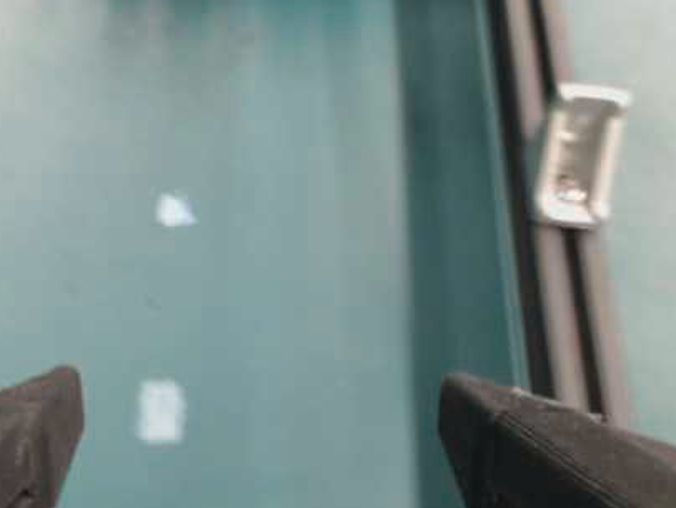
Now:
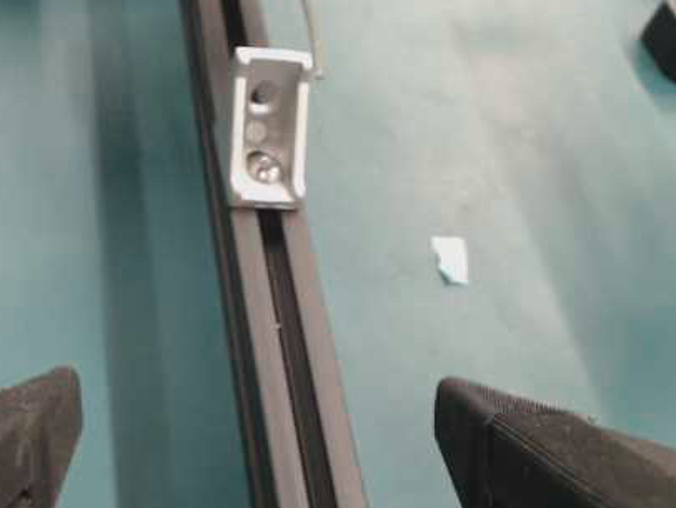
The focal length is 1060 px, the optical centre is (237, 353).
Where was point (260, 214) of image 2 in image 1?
[564, 231]
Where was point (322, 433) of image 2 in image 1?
hidden
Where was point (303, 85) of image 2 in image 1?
[617, 121]
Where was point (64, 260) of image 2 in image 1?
[373, 253]
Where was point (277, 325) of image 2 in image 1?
[571, 331]
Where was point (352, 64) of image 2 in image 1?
[634, 81]
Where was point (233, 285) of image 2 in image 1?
[533, 292]
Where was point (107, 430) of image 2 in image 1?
[408, 405]
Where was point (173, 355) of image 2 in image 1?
[465, 345]
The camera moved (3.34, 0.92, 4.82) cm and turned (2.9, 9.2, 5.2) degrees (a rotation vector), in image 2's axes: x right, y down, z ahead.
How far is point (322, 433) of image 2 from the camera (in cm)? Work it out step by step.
Same point in image 1: hidden, so can't triangulate
Depth ≈ 22.9 cm
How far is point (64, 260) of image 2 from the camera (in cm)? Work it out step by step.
Same point in image 1: (373, 253)
Lens distortion: small
Without the rotation = (373, 253) rotated by (-2.9, -9.2, -5.2) degrees = (195, 303)
Parallax in x = 195 - 64 = 131 px
Pixels from centre = 195 - 237 = -42 px
Depth = (focal length × move right - pixels from centre × move ahead) / parallax = (1060 × 3.34 - (-42) × 4.82) / 131 = (3540.4 - (-202.44)) / 131 = 3742.84 / 131 = 28.6 cm
